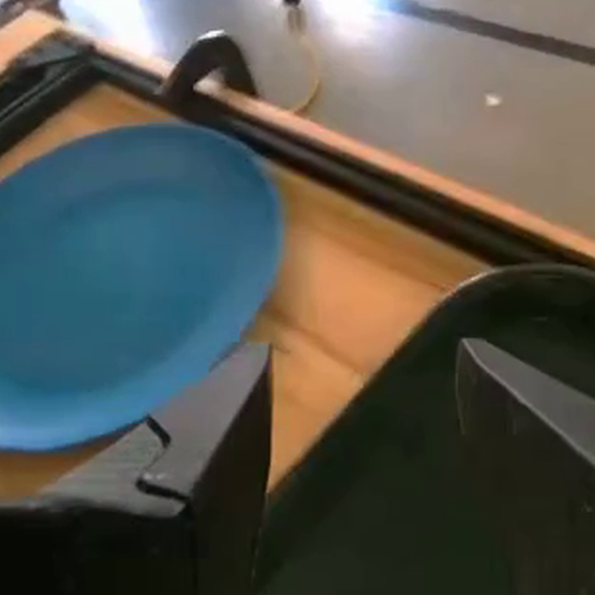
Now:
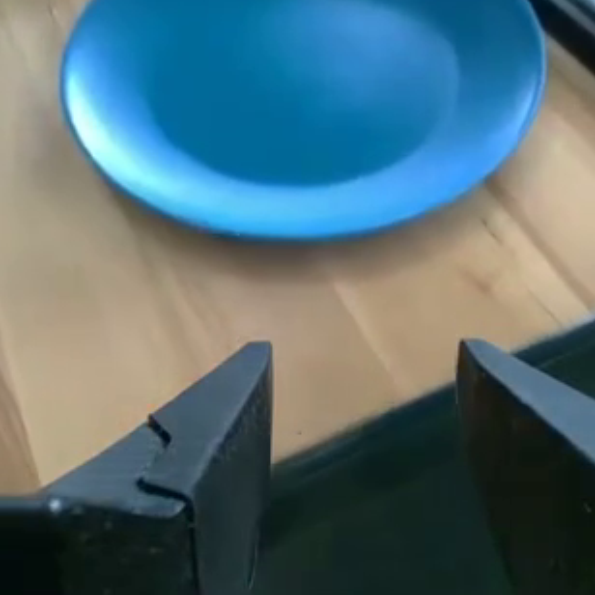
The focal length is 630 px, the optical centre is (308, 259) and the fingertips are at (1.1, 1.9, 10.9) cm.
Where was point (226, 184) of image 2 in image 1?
[72, 400]
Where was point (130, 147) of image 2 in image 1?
out of view
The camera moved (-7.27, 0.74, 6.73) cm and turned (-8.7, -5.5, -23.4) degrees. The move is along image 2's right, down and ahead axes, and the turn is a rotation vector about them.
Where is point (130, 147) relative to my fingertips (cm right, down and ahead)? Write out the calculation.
Same point in image 1: out of view, so can't triangulate
Estimated depth ≈ 29.5 cm
Right of the camera = (x - centre x) * depth / focal length = (130 - 308) * 29.5 / 630 = -8.3 cm
Down from the camera = (y - centre y) * depth / focal length = (147 - 259) * 29.5 / 630 = -5.2 cm
From the fingertips = (right, down, depth) - fingertips = (-8.3, -5.2, 29.5) - (1.1, 1.9, 10.9) = (-9.4, -7.1, 18.6) cm
Between the fingers? no
